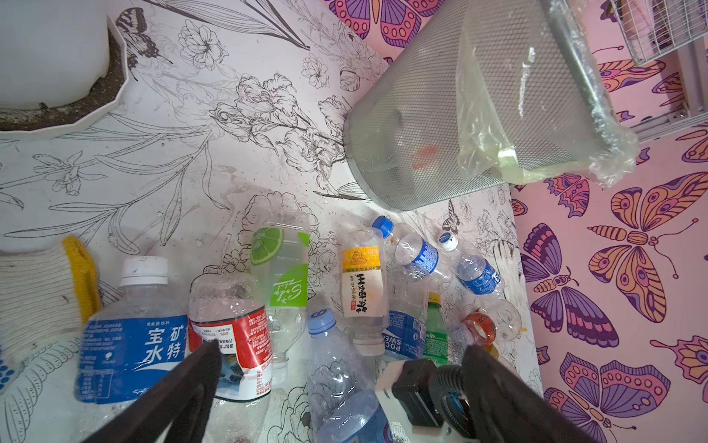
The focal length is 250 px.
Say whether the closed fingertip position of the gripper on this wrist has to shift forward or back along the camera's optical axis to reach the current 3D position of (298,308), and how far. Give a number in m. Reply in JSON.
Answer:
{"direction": "forward", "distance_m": 0.155}

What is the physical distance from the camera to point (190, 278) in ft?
0.82

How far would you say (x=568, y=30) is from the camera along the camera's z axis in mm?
185

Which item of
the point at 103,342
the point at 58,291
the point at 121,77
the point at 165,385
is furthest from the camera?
the point at 121,77

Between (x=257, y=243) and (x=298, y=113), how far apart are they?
0.22m

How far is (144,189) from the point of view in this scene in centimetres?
24.5

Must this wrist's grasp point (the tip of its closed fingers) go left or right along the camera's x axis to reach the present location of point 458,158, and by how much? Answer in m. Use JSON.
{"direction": "right", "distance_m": 0.126}

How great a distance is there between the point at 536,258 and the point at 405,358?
69.6 centimetres

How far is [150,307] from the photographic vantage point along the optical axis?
0.610 feet

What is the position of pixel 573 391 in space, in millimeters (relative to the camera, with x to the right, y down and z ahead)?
(574, 402, 613)

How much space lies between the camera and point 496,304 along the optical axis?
0.56 m

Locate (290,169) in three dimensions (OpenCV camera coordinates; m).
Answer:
(-0.073, -0.063, 0.349)

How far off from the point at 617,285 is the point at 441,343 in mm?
591

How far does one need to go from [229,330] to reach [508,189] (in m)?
0.93

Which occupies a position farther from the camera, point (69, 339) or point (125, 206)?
point (125, 206)

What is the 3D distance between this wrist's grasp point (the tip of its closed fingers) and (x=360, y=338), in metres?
0.24

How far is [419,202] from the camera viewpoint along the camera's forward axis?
404mm

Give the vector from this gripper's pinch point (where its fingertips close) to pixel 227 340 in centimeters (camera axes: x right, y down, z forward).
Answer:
(-8.9, 3.9, 9.6)

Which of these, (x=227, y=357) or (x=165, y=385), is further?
(x=227, y=357)

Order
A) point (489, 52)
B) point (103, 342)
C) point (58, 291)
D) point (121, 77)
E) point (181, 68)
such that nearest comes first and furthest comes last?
point (103, 342) < point (58, 291) < point (489, 52) < point (121, 77) < point (181, 68)

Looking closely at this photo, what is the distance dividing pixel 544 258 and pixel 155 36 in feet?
3.28

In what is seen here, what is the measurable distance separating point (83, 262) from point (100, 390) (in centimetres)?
9.6

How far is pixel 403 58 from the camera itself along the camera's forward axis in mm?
324

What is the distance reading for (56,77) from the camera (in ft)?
0.63

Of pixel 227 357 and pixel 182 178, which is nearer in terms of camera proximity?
pixel 227 357

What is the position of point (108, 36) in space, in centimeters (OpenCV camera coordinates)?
(-23.6, -17.1, 25.0)

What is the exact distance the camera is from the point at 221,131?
30.4 centimetres
